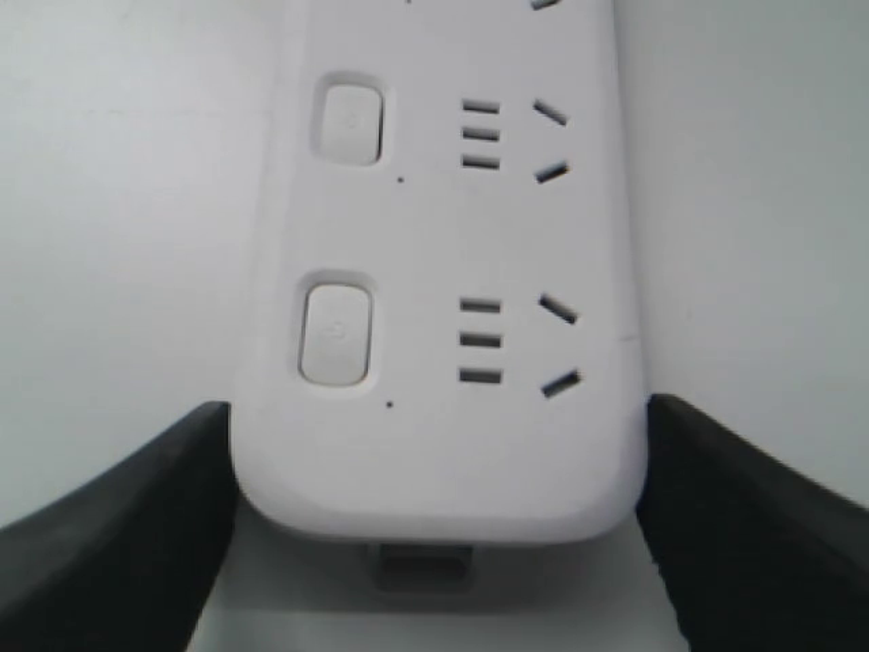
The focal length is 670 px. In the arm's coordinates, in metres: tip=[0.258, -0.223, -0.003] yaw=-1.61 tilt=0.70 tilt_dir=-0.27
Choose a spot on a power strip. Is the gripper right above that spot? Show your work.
Power strip: at (441, 374)
Going straight down, the gripper lands at: (441, 473)
Gap right in the picture ≈ -0.002 m
Gap up in the picture ≈ 0.016 m
Picture right, in the arm's axes = (cos(yaw), sin(yaw)) = (cos(-1.61), sin(-1.61)) = (-0.039, -0.999)
Picture up, in the arm's axes = (-sin(yaw), cos(yaw)) = (0.999, -0.039)
Move = gap right * picture right + gap up * picture up = -0.002 * (-0.039, -0.999) + 0.016 * (0.999, -0.039) = (0.016, 0.001) m
Goal = tip + move = (0.258, -0.223) + (0.016, 0.001) = (0.274, -0.222) m
Distance to move = sqrt(0.016^2 + 0.001^2) = 0.016 m
Lined up (within 0.02 m)? 0.016 < 0.02, so yes
